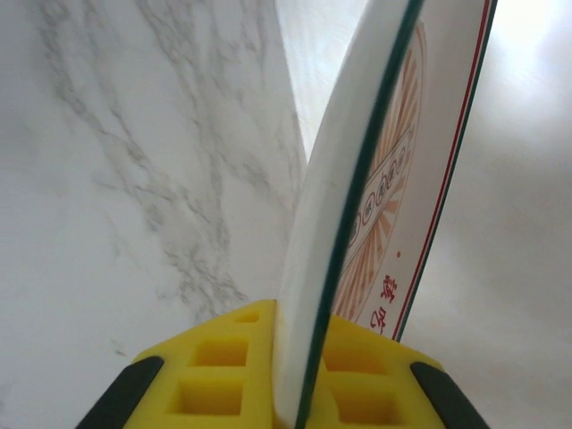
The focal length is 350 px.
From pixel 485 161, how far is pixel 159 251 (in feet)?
0.960

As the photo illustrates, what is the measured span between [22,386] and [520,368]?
0.466 metres

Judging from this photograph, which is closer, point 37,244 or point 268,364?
point 268,364

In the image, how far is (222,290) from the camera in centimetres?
25.7

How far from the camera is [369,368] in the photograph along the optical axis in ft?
0.215

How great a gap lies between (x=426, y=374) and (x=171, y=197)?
0.605 ft

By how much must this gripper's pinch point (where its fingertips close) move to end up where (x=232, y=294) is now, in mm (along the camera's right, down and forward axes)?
(-41, 32, 171)

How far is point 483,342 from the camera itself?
402mm

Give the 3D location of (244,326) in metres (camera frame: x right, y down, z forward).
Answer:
(-0.009, 0.025, 0.077)

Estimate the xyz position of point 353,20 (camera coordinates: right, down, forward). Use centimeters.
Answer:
(6.3, -17.7, 31.8)

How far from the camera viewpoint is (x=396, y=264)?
0.190 metres

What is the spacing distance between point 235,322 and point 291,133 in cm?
30.6

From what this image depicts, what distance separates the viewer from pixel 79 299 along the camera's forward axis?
0.527 ft

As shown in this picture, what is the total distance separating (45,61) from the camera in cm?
15.1

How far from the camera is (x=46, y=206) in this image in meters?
0.149

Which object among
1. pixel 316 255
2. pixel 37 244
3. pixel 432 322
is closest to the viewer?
pixel 316 255

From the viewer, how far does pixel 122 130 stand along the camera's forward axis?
0.605 ft

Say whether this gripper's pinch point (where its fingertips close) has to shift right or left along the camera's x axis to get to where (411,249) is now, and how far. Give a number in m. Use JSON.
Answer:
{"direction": "right", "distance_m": 0.072}

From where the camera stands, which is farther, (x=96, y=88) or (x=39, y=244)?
(x=96, y=88)

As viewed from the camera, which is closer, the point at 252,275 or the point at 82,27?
the point at 82,27

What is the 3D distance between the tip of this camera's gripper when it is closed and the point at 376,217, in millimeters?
70

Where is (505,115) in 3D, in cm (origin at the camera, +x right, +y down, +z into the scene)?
(19.1, -8.4, 30.0)

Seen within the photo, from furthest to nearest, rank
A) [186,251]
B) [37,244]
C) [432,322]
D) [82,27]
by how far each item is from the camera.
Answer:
[432,322]
[186,251]
[82,27]
[37,244]

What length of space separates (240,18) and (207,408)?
0.985 ft

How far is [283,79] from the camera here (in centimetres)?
35.2

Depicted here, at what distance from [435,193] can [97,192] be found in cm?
18.4

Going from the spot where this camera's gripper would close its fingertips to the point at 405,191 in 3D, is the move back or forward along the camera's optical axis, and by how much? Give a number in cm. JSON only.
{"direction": "forward", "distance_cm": 8.0}
